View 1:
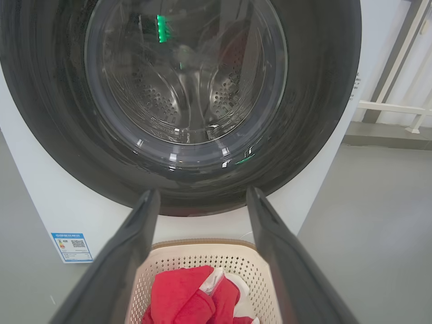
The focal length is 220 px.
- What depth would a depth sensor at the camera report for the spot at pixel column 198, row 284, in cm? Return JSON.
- {"answer_cm": 41.0}
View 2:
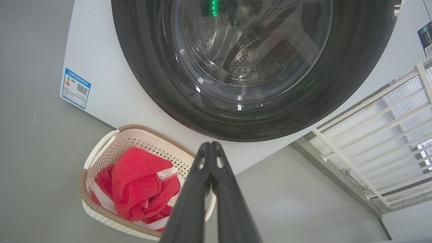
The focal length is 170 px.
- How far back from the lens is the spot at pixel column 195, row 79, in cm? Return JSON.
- {"answer_cm": 40.4}
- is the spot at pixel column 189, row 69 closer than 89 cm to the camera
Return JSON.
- {"answer": true}
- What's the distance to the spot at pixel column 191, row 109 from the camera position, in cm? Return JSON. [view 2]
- {"answer_cm": 42.9}
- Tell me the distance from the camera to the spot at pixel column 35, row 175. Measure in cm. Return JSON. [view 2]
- {"answer_cm": 33.5}
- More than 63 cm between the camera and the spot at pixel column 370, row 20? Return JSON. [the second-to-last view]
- {"answer": false}
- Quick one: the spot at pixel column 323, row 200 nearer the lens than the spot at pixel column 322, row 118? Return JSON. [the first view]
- {"answer": false}
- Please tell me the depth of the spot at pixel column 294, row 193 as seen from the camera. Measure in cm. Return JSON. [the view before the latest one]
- {"answer_cm": 46.9}
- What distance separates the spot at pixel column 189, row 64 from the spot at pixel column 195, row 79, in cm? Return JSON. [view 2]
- {"answer_cm": 3.9}
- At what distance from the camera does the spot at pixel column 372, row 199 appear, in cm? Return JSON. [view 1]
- {"answer_cm": 99.9}
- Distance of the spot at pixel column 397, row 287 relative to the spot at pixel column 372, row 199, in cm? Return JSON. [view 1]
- {"answer_cm": 45.6}
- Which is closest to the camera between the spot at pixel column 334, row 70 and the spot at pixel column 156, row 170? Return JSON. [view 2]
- {"answer": "spot at pixel column 334, row 70"}
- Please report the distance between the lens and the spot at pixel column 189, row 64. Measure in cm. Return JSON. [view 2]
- {"answer_cm": 38.3}
